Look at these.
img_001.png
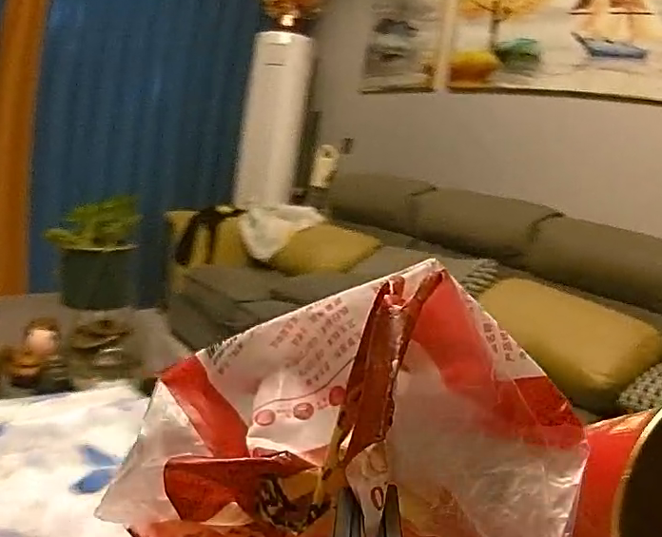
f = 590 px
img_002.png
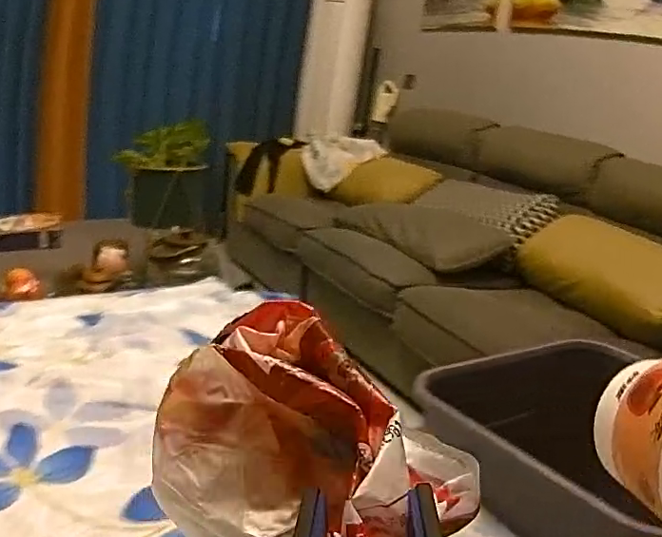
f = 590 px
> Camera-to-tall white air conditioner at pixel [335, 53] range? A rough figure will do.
about 3.2 metres
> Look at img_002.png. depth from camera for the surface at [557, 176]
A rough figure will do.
about 2.1 metres
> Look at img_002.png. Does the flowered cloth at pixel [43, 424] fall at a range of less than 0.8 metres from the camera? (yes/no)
yes
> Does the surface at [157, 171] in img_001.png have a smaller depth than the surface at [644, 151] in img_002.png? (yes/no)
no
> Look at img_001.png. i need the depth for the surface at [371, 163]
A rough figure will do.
about 3.2 metres
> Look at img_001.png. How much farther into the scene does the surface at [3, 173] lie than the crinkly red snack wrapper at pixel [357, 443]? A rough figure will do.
about 2.6 metres
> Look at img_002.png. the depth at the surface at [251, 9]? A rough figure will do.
about 3.2 metres
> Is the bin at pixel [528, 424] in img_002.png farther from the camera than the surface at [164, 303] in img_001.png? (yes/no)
no
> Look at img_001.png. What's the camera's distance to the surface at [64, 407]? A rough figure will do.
about 0.6 metres
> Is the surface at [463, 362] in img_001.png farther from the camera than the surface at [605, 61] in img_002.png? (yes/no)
no
